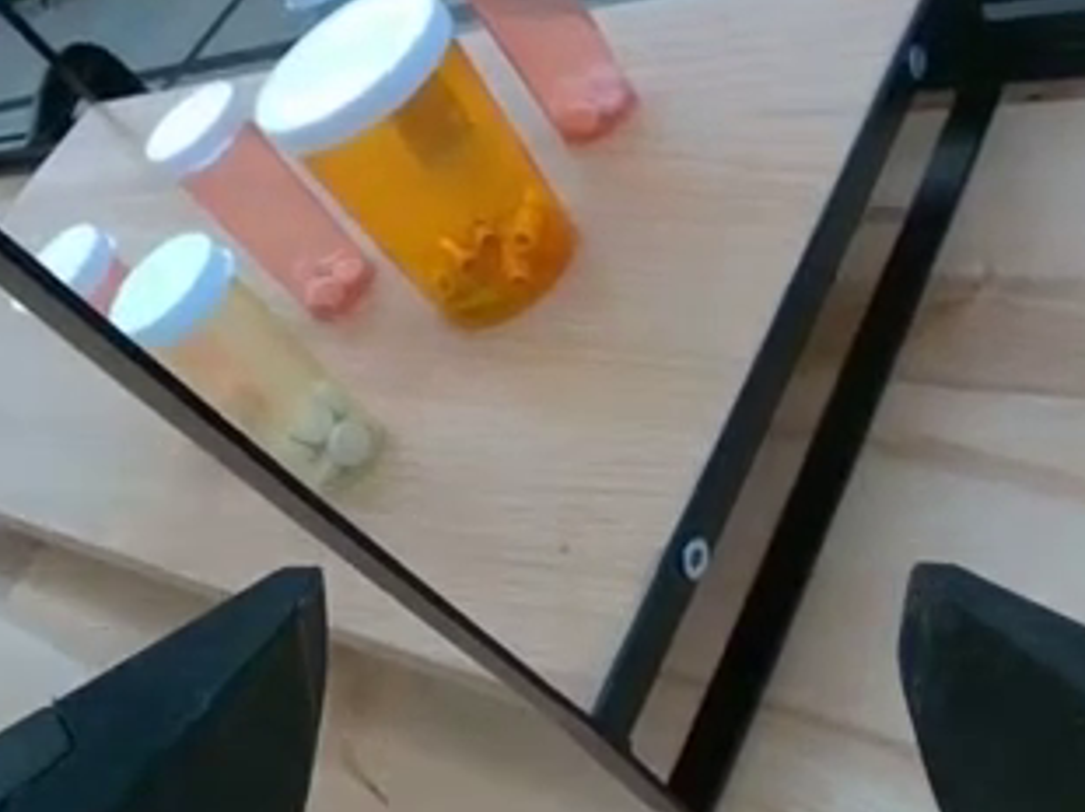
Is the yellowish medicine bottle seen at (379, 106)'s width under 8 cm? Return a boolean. True
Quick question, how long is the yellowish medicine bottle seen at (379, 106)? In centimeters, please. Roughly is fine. Roughly 7 cm
